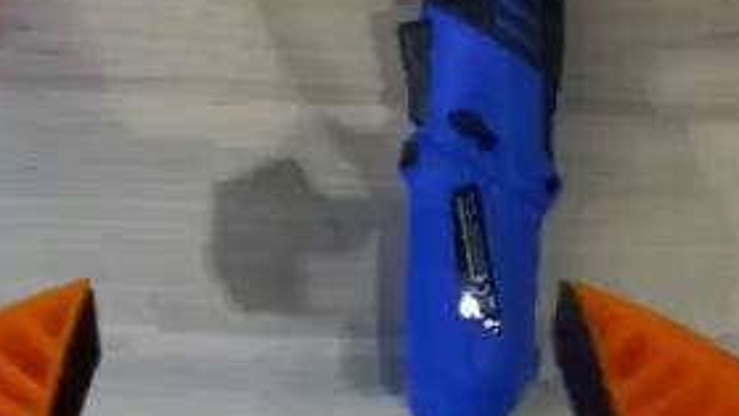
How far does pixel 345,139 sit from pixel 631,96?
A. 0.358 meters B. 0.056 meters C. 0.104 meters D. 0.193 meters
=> C
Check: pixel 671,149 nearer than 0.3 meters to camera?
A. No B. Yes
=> A
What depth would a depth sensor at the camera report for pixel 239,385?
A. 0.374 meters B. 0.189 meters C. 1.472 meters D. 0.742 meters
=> A
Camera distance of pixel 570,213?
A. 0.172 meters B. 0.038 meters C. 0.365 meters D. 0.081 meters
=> C
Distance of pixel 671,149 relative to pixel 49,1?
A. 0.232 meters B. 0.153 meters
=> A
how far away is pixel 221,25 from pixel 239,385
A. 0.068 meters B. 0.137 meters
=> B
